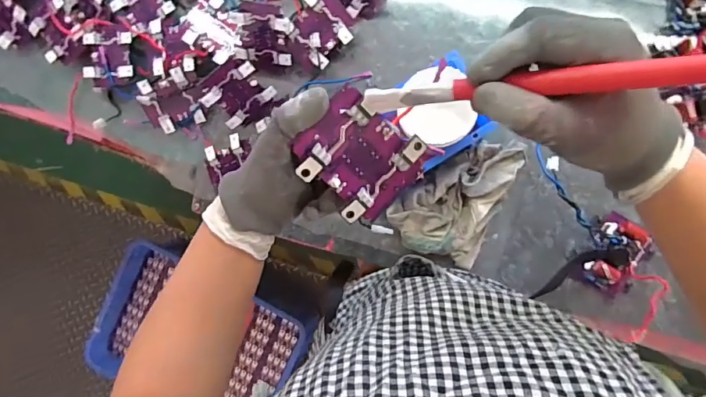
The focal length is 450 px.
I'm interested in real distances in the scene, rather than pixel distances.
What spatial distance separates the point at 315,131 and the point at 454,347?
0.175 m

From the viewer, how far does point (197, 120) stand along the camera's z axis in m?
0.692

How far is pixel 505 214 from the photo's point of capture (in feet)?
2.029

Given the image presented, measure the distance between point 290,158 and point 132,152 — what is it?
51.7 cm

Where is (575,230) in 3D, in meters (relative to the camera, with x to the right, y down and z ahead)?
(0.304, 0.044, 0.608)

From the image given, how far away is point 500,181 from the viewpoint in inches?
23.58

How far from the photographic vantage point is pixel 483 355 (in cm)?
27.5

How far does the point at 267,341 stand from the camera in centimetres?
131.0

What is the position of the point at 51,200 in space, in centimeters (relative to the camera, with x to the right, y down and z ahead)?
(-108.1, 0.7, 160.2)

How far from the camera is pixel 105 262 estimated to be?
1589 millimetres

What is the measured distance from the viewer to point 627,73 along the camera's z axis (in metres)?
0.226

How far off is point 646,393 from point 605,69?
183 millimetres

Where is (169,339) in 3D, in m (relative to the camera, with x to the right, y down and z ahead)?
(-0.149, 0.114, 0.361)

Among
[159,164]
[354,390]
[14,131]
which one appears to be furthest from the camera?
[14,131]

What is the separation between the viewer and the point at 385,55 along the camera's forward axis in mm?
661

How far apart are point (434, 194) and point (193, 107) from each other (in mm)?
392

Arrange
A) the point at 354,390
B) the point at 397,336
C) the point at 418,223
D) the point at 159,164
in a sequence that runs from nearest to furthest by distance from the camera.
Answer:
the point at 354,390 < the point at 397,336 < the point at 418,223 < the point at 159,164

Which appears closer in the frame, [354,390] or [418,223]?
[354,390]

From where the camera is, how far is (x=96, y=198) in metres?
1.613

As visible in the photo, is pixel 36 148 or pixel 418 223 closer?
pixel 418 223

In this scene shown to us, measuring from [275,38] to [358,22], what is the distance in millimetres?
124

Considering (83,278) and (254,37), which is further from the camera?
(83,278)

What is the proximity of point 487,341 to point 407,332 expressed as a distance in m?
0.055
